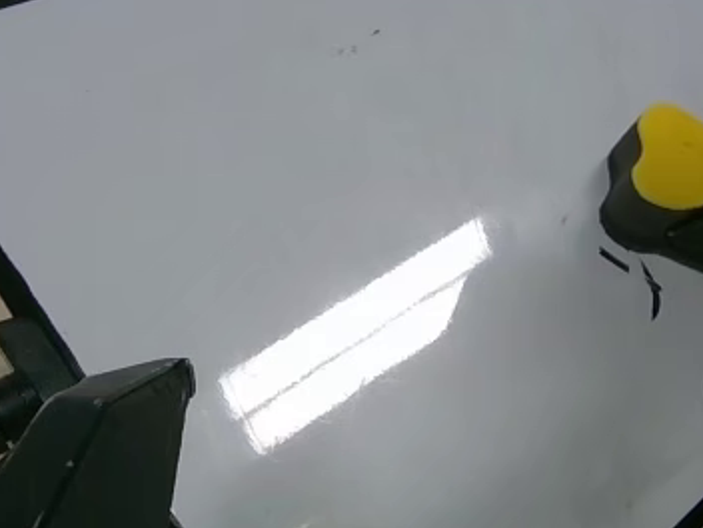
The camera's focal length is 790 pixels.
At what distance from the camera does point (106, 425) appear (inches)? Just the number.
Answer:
3.0
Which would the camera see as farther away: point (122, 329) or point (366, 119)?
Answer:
point (366, 119)
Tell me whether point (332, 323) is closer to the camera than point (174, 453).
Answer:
nope
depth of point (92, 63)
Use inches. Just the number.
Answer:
7.8
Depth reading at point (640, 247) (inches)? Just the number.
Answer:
8.3
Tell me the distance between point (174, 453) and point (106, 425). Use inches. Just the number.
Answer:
1.0
